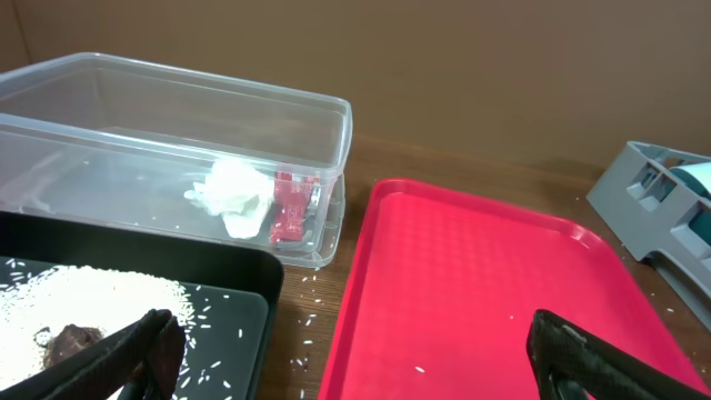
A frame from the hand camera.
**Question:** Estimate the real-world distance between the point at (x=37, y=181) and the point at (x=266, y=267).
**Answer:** My estimate is 0.275 metres.

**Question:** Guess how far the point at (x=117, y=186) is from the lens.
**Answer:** It's 0.378 metres away.

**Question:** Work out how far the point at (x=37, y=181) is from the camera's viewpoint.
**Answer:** Maybe 0.362 metres.

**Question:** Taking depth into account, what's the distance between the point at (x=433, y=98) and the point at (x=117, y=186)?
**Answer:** Looks like 0.455 metres.

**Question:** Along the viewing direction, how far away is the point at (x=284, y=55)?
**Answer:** Estimated at 0.558 metres.

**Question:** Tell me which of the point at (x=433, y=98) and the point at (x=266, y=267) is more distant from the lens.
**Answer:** The point at (x=433, y=98) lies farther out.

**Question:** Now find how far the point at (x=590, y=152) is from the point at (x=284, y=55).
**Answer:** I get 0.538 metres.

